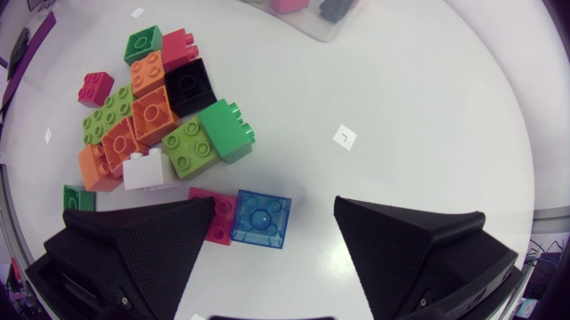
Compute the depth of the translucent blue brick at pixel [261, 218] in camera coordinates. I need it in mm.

approximately 105 mm

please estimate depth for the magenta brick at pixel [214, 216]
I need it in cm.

approximately 10.7 cm

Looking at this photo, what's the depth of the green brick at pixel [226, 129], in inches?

approximately 4.4 in

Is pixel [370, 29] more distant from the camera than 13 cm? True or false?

true

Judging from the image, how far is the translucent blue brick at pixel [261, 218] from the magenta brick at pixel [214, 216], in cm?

approximately 2.7 cm

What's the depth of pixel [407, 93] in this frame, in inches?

approximately 6.4 in

